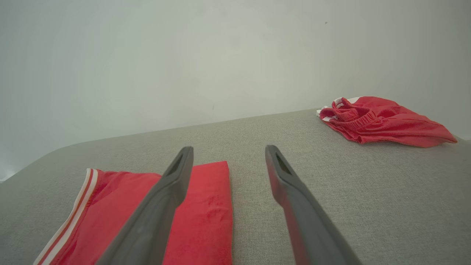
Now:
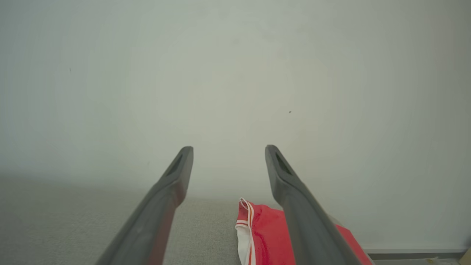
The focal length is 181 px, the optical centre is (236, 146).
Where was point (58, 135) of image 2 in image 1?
[142, 99]
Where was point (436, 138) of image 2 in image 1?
out of view
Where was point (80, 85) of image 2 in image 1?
[147, 53]
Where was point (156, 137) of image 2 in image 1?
[213, 79]
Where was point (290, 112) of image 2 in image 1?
[325, 21]
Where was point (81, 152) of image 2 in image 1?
[161, 109]
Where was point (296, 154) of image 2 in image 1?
[338, 62]
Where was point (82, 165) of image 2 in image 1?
[164, 119]
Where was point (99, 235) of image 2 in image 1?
[206, 135]
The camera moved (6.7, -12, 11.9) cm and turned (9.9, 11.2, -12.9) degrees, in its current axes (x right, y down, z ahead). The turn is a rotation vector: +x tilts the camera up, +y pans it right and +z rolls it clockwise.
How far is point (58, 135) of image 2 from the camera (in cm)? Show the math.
In image 1: (142, 99)
Lens distortion: too large to triangulate
Depth ≈ 49.5 cm
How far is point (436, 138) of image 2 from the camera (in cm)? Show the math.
In image 1: out of view, so can't triangulate
Depth ≈ 54.5 cm
